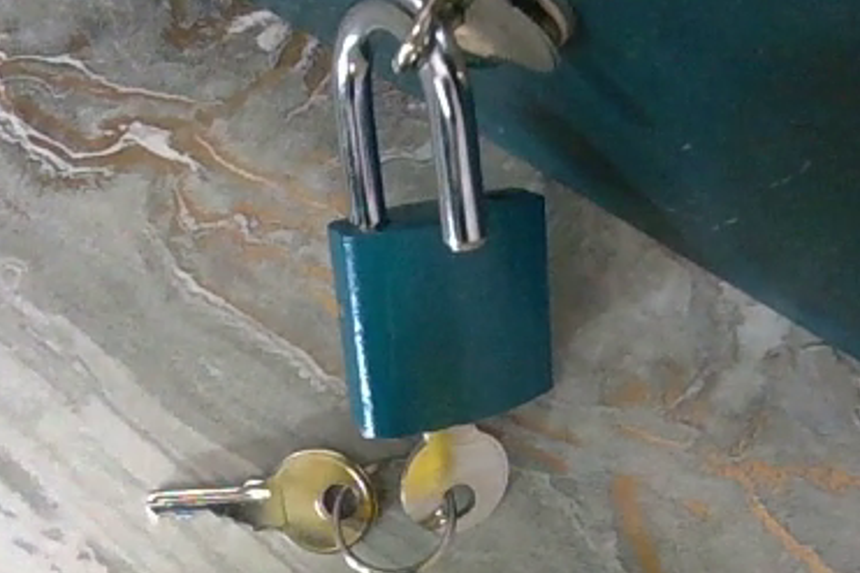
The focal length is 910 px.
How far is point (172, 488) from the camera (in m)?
0.119
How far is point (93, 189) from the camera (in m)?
0.126
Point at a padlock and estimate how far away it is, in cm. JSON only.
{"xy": [443, 279], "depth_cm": 9.8}
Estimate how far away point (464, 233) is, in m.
0.088
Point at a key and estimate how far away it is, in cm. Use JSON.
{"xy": [457, 460], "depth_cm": 11.6}
